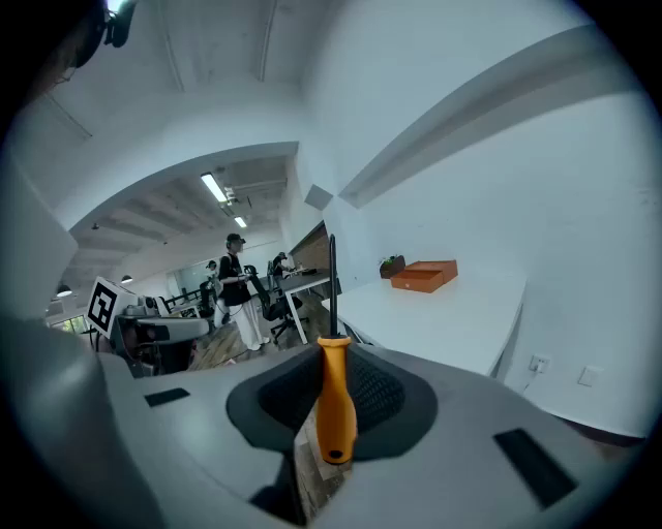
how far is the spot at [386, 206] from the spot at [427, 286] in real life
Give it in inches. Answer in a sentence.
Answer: distance from the spot at [427, 286] to the spot at [386, 206] is roughly 28.6 in
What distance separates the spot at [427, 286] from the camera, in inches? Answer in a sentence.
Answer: The depth of the spot at [427, 286] is 25.6 in.
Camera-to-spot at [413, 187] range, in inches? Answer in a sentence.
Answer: The z-distance from the camera to the spot at [413, 187] is 33.4 in.
